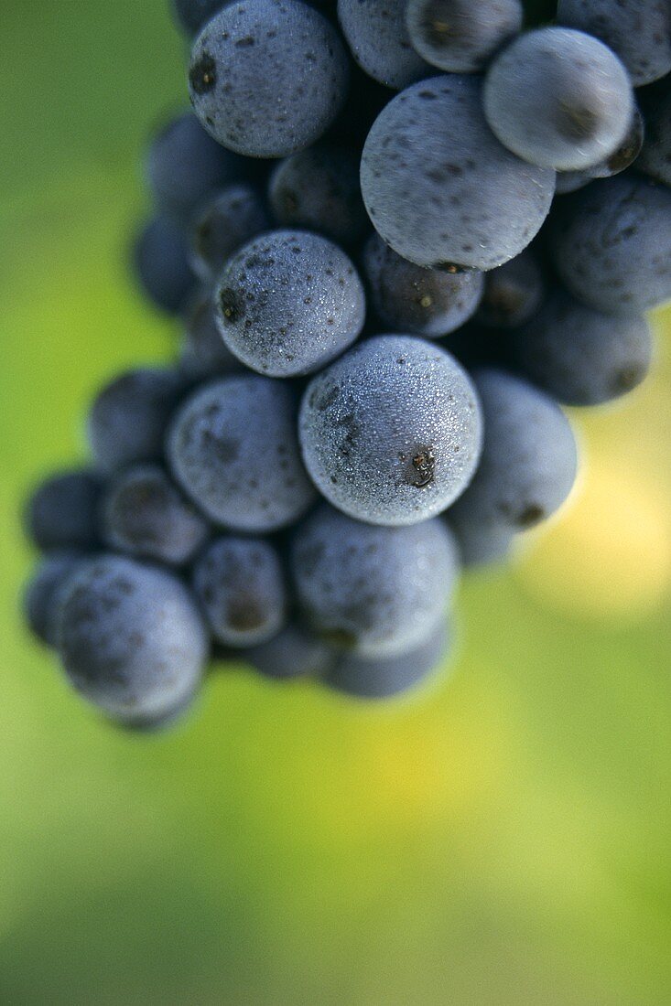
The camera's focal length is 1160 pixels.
- Depth-wise, which is further back, point x=638, y=360 or the round grape at x=449, y=180?
- Point x=638, y=360.
- If I'm looking through this camera, how far away is point x=306, y=245 in millimetres? No need to be exact.
- 97 millimetres.
- If you measured straight from the round grape at x=449, y=180 to point x=554, y=429 with a ruler, what would you get in millimetres? No need to be exact.
- 33 millimetres.
